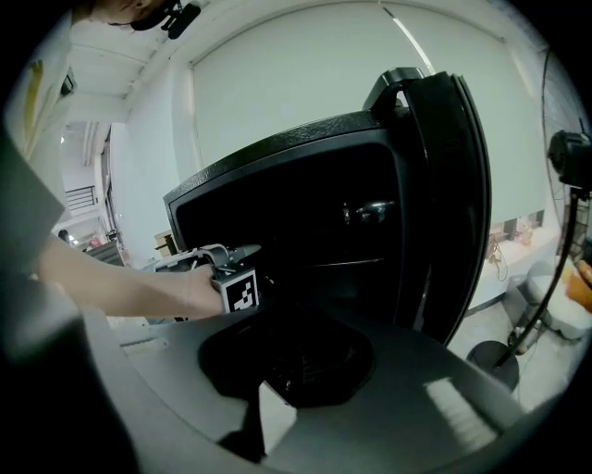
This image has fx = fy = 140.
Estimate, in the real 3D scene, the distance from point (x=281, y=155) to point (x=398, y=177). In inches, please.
4.3 inches
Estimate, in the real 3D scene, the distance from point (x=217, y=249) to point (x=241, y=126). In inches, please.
34.2 inches
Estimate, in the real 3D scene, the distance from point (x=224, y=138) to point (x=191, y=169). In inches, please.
12.7 inches
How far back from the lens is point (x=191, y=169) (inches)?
31.4 inches
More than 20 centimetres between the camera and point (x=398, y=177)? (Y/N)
N
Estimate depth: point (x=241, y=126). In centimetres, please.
67.9 centimetres
